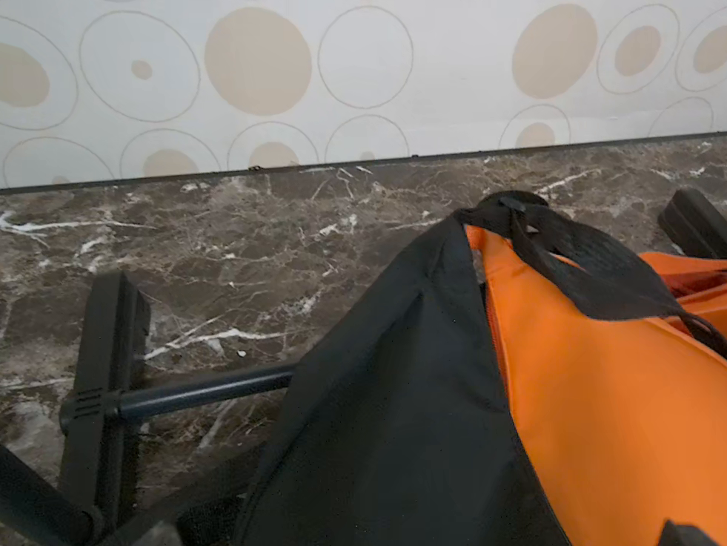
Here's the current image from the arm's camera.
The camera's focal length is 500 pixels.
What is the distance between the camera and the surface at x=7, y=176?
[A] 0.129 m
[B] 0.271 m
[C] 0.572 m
C
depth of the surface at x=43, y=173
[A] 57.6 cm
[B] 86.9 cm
A
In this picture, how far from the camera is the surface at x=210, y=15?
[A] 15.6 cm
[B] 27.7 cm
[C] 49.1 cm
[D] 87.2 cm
C
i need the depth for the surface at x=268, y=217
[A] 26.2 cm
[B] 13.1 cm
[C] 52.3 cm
C
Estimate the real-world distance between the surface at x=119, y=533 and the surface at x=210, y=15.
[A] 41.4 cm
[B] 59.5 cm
A
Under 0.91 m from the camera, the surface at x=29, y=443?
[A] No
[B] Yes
B
